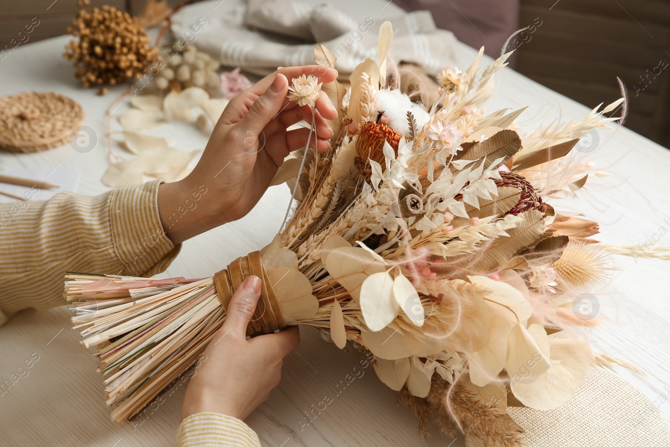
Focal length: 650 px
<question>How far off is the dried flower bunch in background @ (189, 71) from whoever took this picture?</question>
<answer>About 90.5 centimetres.</answer>
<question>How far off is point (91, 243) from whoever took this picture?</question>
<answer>About 61.7 centimetres.</answer>
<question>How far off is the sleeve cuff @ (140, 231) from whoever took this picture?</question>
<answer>About 62.4 centimetres.</answer>
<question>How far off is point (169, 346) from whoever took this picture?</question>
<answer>About 55.1 centimetres.</answer>
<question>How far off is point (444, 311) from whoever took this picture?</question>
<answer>About 48.2 centimetres.</answer>
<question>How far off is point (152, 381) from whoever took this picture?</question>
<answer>About 54.7 centimetres.</answer>
